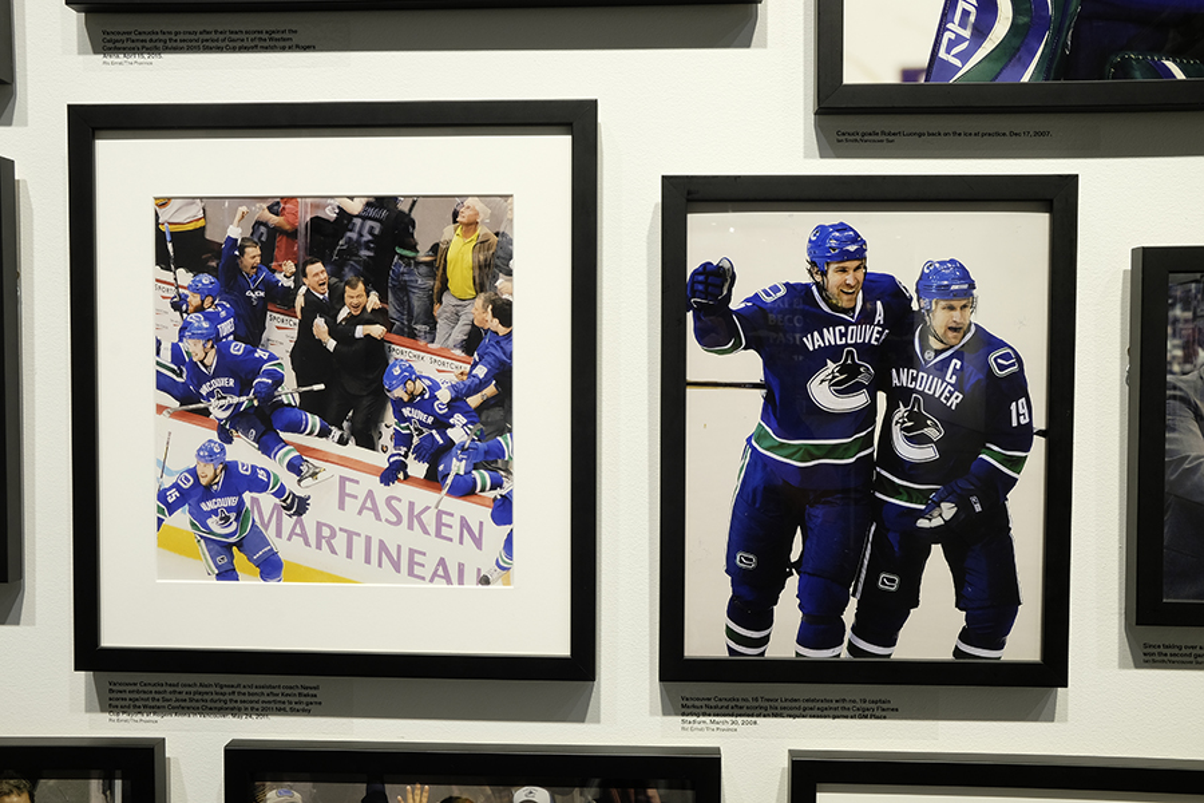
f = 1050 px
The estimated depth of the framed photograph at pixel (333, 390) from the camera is 1.14 meters.
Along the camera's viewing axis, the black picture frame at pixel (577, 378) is 1.13 meters out.
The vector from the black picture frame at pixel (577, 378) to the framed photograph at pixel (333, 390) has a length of 0.27 meters.
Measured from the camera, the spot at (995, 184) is 1.11 meters away.
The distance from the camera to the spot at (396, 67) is 1.15 meters.
